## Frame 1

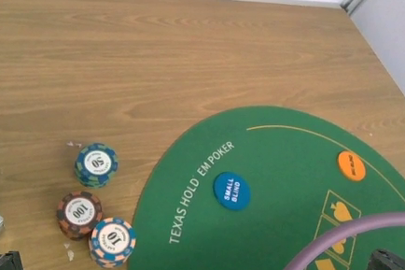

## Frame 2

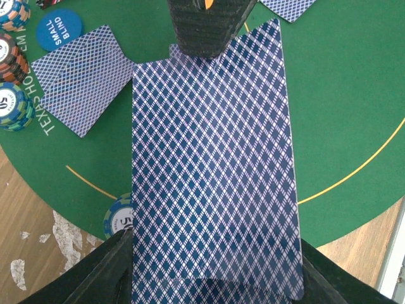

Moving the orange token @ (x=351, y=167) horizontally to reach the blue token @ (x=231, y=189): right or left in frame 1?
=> left
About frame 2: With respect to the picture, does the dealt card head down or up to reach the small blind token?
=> up
